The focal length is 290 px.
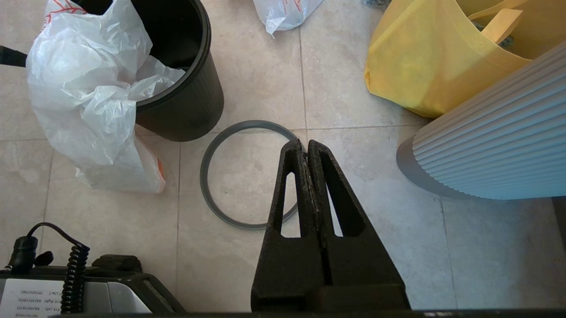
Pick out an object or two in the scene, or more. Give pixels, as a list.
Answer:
- hoop [221,177]

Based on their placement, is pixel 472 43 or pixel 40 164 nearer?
pixel 472 43

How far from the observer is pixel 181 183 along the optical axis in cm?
63.9

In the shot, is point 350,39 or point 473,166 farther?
point 350,39

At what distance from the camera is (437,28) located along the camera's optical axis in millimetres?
458

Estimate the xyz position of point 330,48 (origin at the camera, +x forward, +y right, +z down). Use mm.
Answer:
(699, 112, -277)

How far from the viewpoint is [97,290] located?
1.276ft

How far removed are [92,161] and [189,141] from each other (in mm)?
235

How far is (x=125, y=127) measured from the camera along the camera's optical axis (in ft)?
1.354

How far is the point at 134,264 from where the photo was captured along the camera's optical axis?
0.570 m

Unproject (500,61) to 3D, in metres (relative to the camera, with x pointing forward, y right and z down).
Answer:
(0.388, 0.299, -0.138)

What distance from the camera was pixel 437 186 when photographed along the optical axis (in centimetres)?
59.4

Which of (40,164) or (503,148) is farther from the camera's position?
(40,164)

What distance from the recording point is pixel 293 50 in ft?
2.288

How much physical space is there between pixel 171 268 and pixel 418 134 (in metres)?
0.584

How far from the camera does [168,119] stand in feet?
1.624

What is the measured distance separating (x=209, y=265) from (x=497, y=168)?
0.563 meters

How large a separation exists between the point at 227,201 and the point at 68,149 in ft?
1.012
